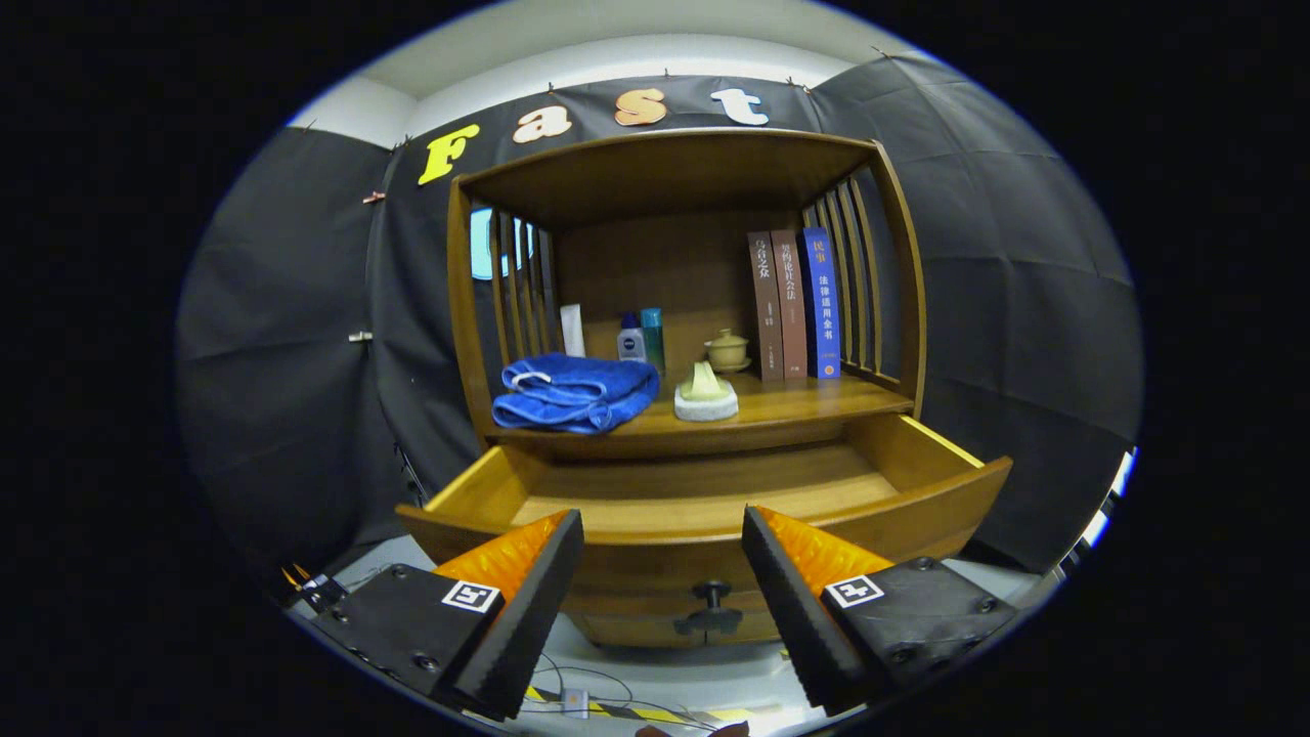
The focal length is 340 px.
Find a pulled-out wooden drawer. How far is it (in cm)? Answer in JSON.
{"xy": [706, 512], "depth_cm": 36.1}
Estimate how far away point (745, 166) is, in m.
0.367
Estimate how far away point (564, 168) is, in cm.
33.4
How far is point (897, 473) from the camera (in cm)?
31.7
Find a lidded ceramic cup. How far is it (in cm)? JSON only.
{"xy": [728, 350], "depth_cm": 57.2}
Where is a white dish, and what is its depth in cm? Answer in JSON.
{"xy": [705, 394], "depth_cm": 36.8}
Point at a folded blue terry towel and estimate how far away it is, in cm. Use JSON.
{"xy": [573, 391], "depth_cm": 38.9}
